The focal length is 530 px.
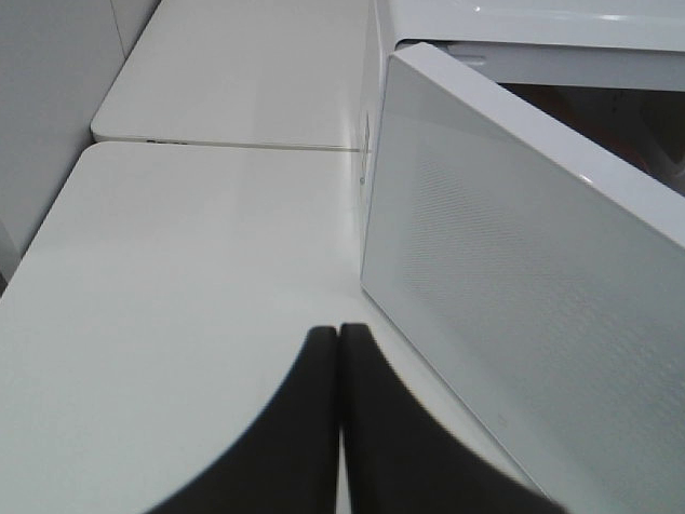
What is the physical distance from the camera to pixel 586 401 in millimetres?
317

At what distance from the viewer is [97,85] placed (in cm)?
68.3

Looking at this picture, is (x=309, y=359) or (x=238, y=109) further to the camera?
(x=238, y=109)

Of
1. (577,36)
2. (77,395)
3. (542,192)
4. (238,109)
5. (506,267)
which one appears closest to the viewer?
(542,192)

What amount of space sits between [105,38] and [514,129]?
2.041 feet

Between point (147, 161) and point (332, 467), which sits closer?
point (332, 467)

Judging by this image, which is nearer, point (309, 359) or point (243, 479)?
point (243, 479)

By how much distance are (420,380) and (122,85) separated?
57.5 cm

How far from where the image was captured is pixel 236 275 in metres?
0.521

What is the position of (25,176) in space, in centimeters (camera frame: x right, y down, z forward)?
(-31.3, -8.0, 52.7)

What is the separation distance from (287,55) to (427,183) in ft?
1.763

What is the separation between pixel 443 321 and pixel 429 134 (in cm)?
15.1

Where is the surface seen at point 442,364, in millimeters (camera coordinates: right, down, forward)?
(83, 89, 446)

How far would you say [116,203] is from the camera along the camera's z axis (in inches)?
22.90

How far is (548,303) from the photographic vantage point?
1.024 feet

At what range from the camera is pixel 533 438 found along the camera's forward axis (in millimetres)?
380

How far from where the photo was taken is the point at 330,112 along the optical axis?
717 millimetres

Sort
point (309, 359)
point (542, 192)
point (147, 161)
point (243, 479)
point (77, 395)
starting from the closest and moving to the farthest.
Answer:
point (243, 479), point (309, 359), point (542, 192), point (77, 395), point (147, 161)

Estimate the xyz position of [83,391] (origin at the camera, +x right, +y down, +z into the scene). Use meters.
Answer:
(-0.207, 0.107, 0.435)

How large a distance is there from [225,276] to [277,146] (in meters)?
0.217

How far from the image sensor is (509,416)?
1.292 feet

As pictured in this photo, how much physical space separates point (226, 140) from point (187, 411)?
0.358m

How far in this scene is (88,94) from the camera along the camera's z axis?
2.153 feet
